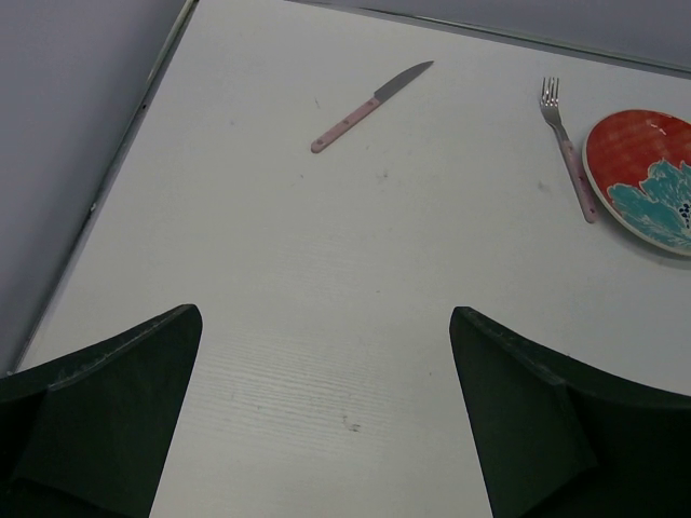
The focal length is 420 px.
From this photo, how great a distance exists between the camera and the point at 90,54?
17.17 inches

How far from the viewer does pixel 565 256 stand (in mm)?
457

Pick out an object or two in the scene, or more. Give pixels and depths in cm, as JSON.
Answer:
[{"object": "knife", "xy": [373, 106], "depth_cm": 52.5}]

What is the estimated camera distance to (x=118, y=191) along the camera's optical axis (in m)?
0.44

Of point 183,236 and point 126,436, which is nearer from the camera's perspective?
point 126,436

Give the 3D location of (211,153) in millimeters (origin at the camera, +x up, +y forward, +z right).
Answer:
(126, 471, -146)

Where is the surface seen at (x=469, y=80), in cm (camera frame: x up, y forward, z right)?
(25.2, 56.8, 17.4)

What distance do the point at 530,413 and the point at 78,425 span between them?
9.1 cm

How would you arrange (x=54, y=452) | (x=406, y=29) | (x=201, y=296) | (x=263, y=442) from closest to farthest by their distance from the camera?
(x=54, y=452), (x=263, y=442), (x=201, y=296), (x=406, y=29)

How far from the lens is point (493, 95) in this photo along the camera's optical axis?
0.56m

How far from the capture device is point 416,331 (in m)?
0.40

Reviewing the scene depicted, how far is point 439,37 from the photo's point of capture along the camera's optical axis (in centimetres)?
60.1

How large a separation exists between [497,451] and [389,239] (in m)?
0.35

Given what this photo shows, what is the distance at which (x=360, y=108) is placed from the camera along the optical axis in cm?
52.1

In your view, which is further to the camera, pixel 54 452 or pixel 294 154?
pixel 294 154

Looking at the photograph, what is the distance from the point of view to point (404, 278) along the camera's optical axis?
425mm

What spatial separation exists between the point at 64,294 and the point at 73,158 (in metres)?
0.15

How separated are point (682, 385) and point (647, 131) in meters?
0.33
